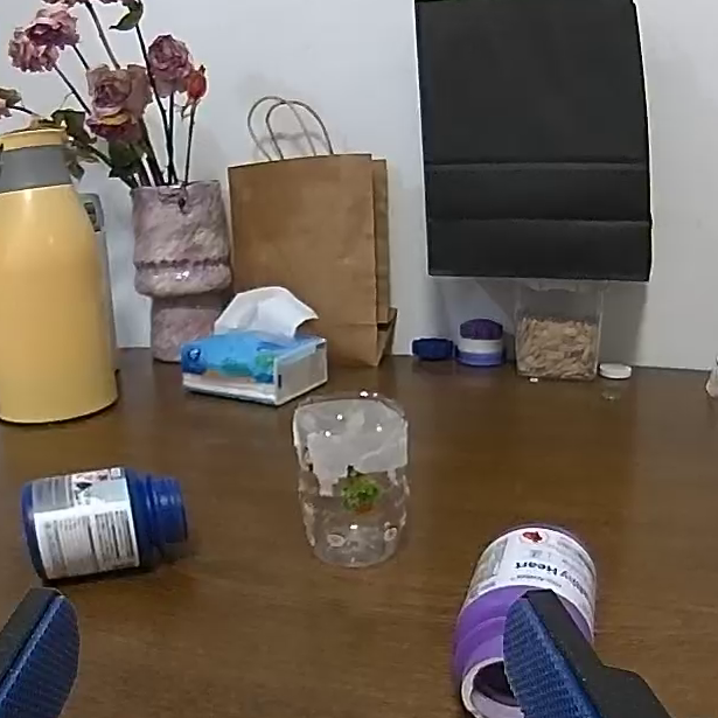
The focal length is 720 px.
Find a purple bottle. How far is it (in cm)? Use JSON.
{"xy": [525, 558], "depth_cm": 30.9}
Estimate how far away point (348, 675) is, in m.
0.334
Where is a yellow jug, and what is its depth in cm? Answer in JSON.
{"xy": [40, 267], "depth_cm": 69.1}
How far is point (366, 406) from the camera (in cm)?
45.0
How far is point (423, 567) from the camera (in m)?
0.430
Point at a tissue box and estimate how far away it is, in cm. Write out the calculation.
Location: (259, 368)
Endpoints: (181, 362), (327, 373)
Size in pixels = √((327 − 181)² + (373 − 362)²) = 146 px
True size ≈ 16.3 cm
Distance = focal length × true size ÷ size in pixels = 720 × 16.3 ÷ 146 = 80.4 cm
